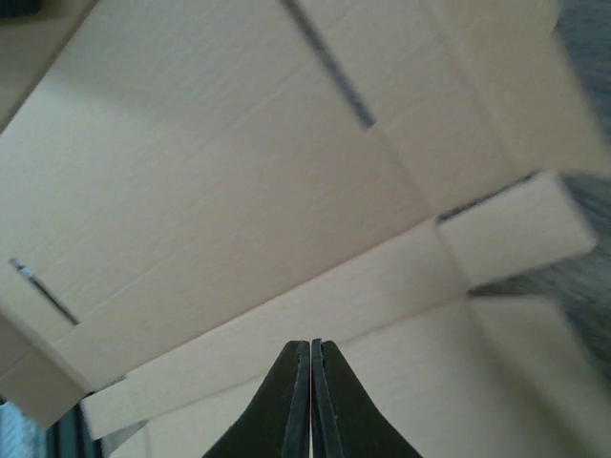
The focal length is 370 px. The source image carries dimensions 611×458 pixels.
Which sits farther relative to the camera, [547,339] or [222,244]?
[222,244]

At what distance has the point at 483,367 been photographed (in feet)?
0.451

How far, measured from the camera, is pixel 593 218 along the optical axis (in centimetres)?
14.2

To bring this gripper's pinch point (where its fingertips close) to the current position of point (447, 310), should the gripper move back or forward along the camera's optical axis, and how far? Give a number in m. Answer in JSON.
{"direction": "forward", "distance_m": 0.057}

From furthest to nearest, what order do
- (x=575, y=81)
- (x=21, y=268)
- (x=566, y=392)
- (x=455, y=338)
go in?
(x=21, y=268), (x=575, y=81), (x=455, y=338), (x=566, y=392)

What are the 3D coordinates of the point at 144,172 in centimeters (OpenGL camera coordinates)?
(-7.5, 2.7, -17.5)

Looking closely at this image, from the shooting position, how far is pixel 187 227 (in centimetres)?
18.2

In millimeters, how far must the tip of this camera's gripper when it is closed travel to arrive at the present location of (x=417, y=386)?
74

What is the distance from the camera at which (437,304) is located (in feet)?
0.505

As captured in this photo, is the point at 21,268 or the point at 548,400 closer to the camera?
the point at 548,400

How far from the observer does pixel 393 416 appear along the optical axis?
149 millimetres

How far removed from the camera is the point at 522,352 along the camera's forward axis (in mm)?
133

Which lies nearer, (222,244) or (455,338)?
(455,338)

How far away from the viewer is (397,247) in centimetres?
15.7

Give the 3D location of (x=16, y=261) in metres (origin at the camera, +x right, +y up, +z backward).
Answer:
(-0.172, -0.020, -0.221)

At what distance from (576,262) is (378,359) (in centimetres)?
8.6

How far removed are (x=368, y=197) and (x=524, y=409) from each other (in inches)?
3.72

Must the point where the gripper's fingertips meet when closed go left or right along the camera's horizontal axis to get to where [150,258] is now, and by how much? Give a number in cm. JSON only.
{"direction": "left", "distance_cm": 8.2}

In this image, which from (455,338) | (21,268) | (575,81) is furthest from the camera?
(21,268)

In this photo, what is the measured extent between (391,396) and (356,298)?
0.043m

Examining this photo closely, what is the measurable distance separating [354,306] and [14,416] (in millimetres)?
379

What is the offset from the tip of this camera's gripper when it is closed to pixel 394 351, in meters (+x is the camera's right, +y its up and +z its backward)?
(0.037, -0.018, -0.062)

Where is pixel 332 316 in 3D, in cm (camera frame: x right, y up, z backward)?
(1.4, -4.1, -17.4)

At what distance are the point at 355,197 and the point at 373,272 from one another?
34 millimetres

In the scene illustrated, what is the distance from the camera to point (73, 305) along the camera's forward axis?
0.745 ft

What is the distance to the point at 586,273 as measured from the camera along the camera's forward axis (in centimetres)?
13.6

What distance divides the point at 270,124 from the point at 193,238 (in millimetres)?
70
